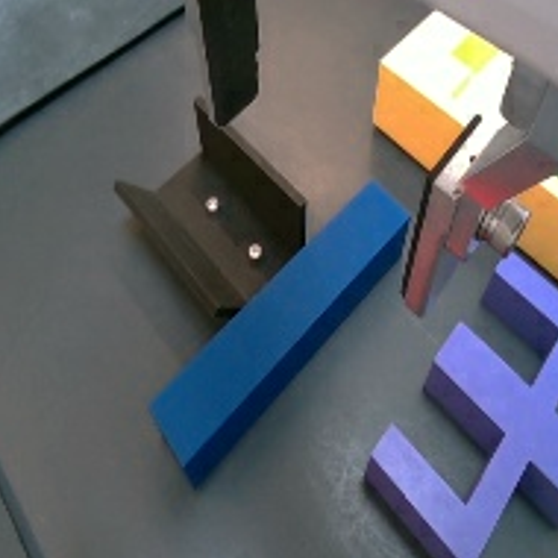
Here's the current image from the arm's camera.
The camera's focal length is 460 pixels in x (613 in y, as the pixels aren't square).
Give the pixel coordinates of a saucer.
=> Not in view
